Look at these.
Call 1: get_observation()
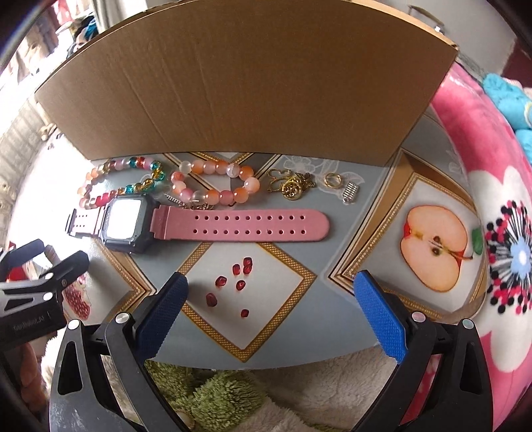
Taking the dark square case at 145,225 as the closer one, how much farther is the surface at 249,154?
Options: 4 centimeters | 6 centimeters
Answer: 4 centimeters
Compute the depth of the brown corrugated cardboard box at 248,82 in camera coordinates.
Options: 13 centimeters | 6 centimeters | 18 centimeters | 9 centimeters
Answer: 9 centimeters
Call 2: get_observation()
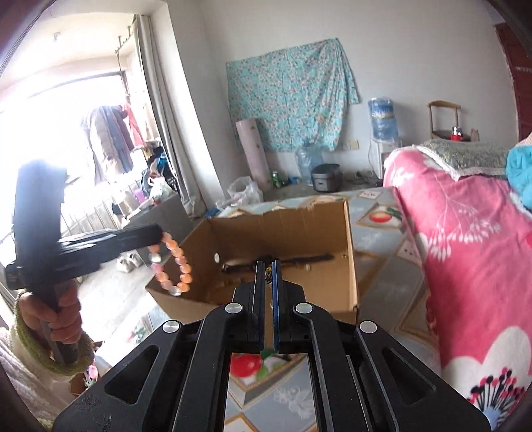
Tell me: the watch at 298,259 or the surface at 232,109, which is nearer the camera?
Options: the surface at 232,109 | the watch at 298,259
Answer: the watch at 298,259
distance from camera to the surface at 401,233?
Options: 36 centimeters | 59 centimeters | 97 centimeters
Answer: 36 centimeters
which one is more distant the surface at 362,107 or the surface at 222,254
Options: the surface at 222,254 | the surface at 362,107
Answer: the surface at 362,107
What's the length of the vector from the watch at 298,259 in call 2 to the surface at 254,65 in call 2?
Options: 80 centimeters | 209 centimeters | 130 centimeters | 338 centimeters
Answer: 209 centimeters
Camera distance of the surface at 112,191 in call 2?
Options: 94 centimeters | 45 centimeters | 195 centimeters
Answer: 195 centimeters
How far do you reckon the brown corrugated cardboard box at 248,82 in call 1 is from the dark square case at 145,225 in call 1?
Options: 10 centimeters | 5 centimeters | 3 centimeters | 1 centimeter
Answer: 10 centimeters
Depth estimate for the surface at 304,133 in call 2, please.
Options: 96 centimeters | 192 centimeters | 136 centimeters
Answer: 192 centimeters
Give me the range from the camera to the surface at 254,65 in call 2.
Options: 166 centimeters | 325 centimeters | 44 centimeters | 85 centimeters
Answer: 166 centimeters
